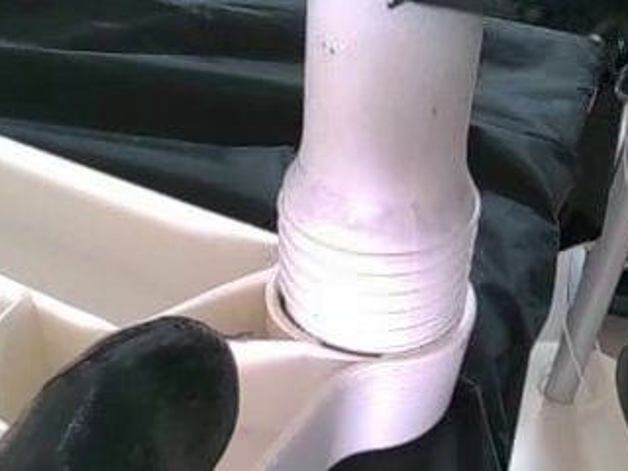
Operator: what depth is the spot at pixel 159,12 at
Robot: approximately 39.0cm
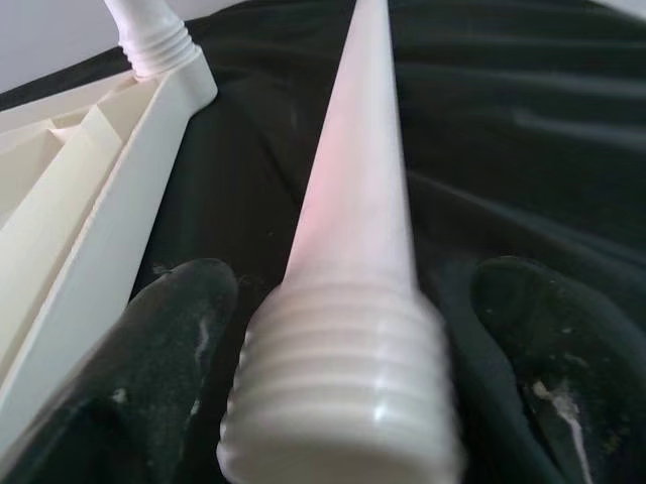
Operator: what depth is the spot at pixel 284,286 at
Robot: approximately 9.5cm
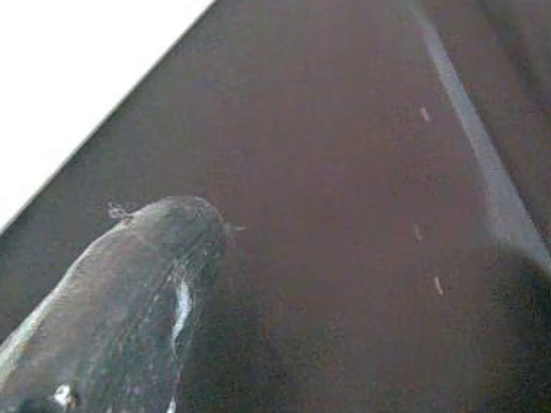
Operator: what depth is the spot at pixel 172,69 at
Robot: approximately 13.6cm
